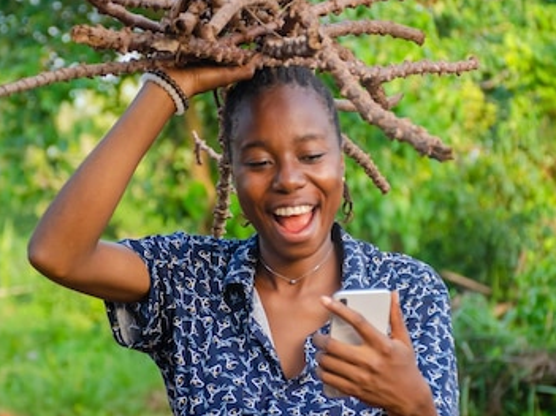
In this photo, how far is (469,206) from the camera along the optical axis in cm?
881

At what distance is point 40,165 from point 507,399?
10.2 ft

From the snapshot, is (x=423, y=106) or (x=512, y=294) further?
(x=512, y=294)

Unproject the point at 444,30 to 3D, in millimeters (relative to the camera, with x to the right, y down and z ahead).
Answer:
(1122, -1197, 8346)

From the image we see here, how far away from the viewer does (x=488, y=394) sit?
5.97 metres

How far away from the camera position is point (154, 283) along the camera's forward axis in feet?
7.18

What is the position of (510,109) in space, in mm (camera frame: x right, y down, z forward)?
(1575, -664, 8363)

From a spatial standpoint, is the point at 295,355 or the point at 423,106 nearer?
the point at 295,355

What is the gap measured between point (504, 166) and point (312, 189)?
6470 mm

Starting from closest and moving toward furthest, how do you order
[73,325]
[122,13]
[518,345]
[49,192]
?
[122,13] → [518,345] → [49,192] → [73,325]

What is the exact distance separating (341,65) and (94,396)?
20.0ft

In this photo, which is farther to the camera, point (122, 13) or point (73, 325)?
point (73, 325)

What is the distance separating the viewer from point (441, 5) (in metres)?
5.95

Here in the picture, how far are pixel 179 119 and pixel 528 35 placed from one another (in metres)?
2.32

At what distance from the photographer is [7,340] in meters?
9.28

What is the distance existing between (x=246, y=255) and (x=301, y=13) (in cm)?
54

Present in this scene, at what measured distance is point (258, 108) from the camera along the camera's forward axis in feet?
6.86

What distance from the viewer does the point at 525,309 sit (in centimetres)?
617

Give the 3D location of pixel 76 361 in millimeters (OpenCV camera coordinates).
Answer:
(-1368, 1045, 8483)

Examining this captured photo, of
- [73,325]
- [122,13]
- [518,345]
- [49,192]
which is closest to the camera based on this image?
[122,13]

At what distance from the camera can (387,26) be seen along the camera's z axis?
212 cm

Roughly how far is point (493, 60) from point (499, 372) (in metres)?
3.04

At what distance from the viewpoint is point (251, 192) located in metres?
2.09
